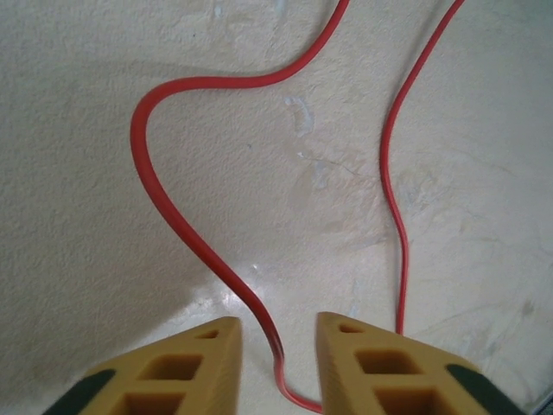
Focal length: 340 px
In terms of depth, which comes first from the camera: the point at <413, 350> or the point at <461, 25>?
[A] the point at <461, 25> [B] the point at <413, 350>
B
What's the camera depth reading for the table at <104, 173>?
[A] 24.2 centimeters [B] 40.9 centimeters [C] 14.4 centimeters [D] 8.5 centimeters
D
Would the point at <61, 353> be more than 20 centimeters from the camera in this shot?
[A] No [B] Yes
A
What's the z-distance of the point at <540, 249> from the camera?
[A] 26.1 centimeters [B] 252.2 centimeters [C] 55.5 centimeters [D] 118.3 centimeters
A
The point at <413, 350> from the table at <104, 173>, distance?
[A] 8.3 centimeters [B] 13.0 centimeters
A
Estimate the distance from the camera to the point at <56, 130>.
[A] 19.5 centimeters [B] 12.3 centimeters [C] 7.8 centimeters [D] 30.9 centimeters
C
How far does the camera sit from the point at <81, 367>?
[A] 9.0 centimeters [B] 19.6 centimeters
A
